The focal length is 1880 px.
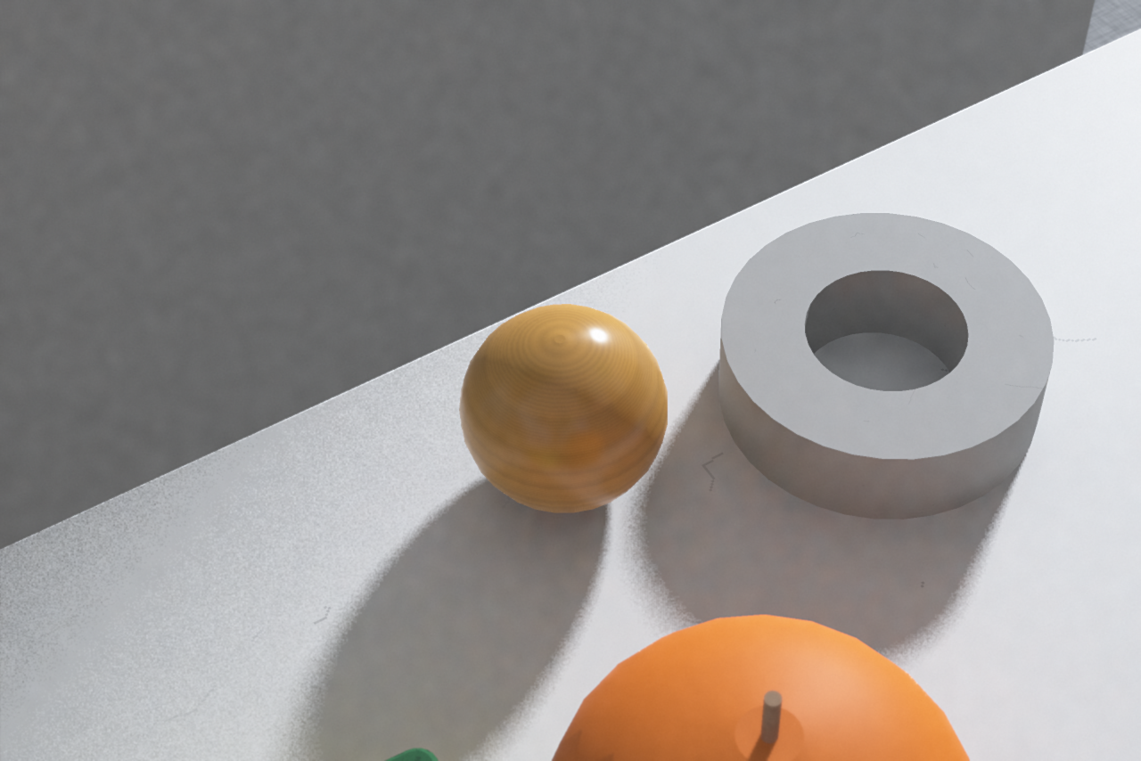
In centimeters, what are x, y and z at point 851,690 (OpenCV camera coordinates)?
(4.1, 4.5, 27.2)

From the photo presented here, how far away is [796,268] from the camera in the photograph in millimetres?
383

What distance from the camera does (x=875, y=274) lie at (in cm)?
38.2

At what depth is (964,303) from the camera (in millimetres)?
375

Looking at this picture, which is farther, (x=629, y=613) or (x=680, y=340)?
(x=680, y=340)

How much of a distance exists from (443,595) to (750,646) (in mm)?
93

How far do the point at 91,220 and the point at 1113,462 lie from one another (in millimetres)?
468

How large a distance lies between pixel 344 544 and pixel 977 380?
4.96 inches

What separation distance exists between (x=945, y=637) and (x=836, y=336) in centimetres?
7.5

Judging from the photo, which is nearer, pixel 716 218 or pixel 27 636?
pixel 27 636

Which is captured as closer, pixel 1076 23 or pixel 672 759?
pixel 672 759

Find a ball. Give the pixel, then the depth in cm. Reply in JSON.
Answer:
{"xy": [563, 408], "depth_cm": 34.0}

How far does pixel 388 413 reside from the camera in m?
0.39

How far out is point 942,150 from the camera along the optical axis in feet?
1.42

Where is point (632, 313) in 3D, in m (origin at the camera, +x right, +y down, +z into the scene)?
(0.013, -0.014, 0.402)

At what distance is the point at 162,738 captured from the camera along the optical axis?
0.34 meters

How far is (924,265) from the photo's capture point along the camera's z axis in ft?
1.25

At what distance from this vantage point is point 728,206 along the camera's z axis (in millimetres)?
937
